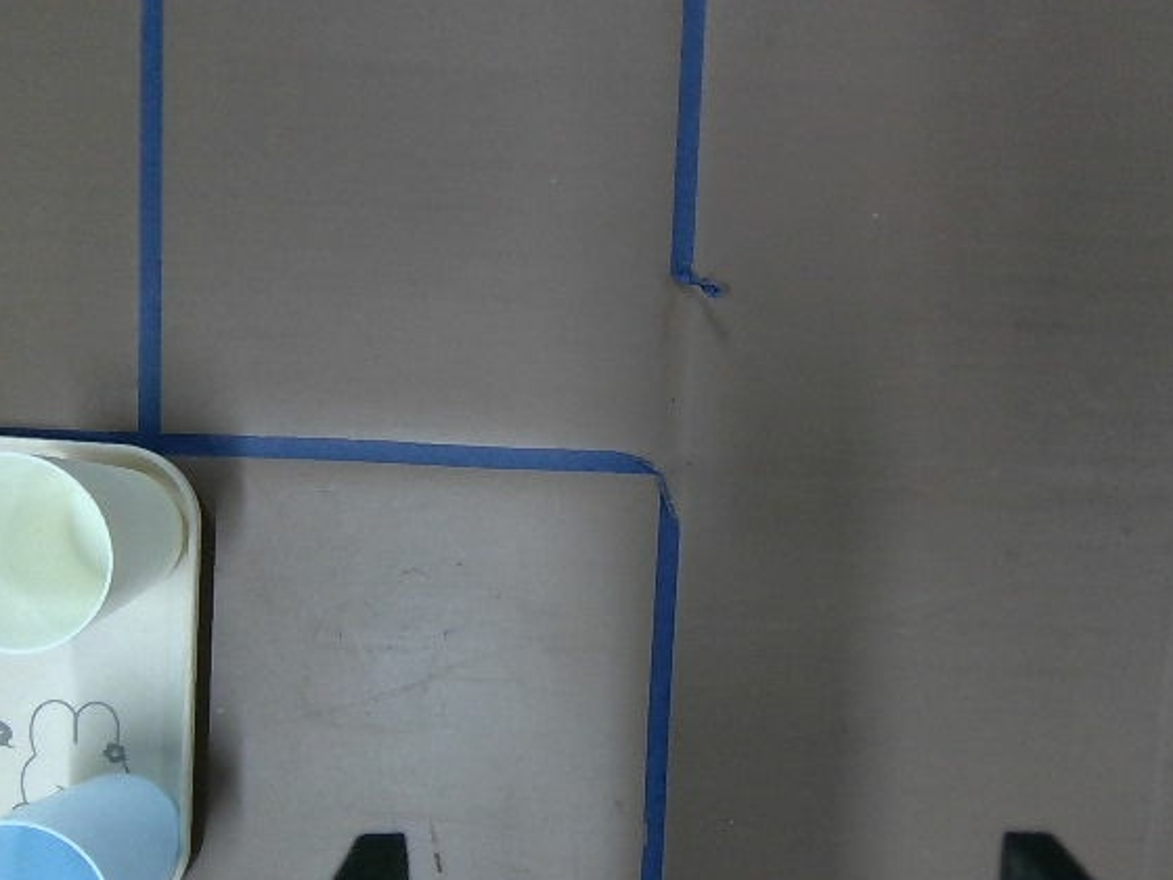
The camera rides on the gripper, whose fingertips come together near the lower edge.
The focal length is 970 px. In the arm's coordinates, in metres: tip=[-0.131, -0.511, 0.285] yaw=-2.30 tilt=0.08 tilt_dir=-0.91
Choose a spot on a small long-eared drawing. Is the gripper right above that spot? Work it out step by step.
Small long-eared drawing: pixel (70, 755)
Where the gripper would land: (662, 602)
Offset right in the picture ≈ -0.281 m
Offset up in the picture ≈ -0.066 m
Picture right, in the arm's axes = (cos(yaw), sin(yaw)) = (cos(-2.30), sin(-2.30)) = (-0.666, -0.746)
Picture up, in the arm's axes = (-sin(yaw), cos(yaw)) = (0.746, -0.666)
Move = offset right × picture right + offset up × picture up = -0.281 × (-0.666, -0.746) + (-0.066) × (0.746, -0.666) = (0.138, 0.254) m
Target = tip + move = (-0.131, -0.511) + (0.138, 0.254) = (0.007, -0.257) m
Length of the move = √(0.138² + 0.254²) = 0.289 m
Lined up (within 0.02 m)? 0.289 ≥ 0.02, so no
